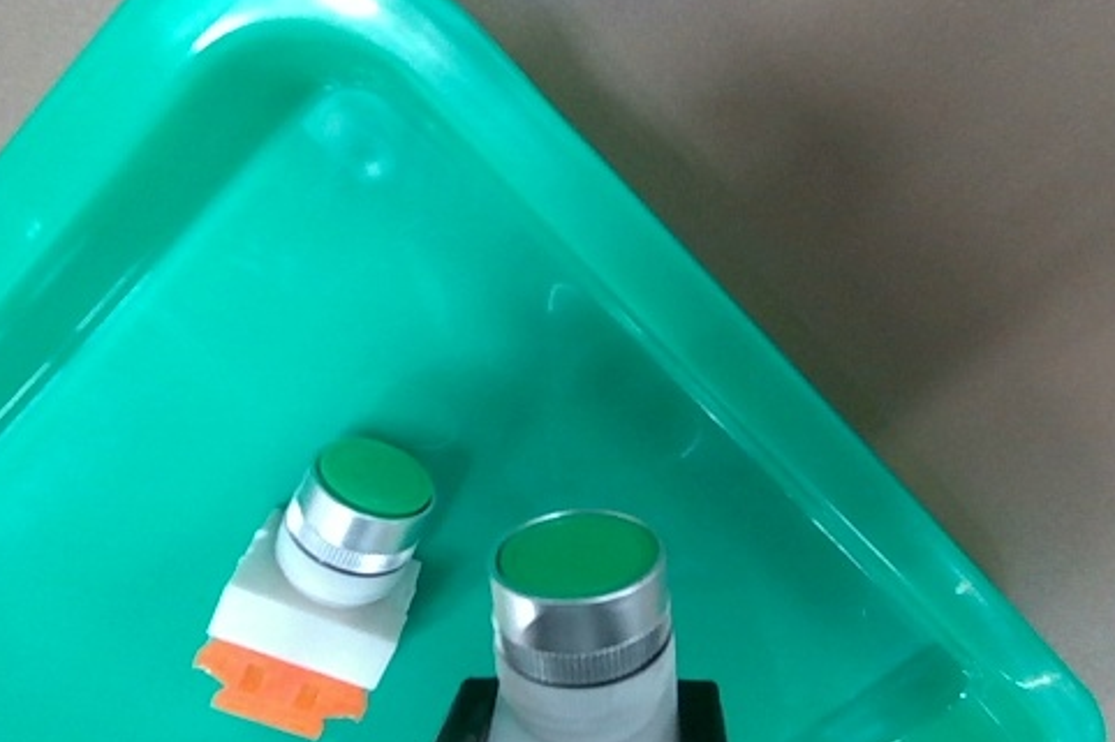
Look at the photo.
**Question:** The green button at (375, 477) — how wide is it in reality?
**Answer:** 2.4cm

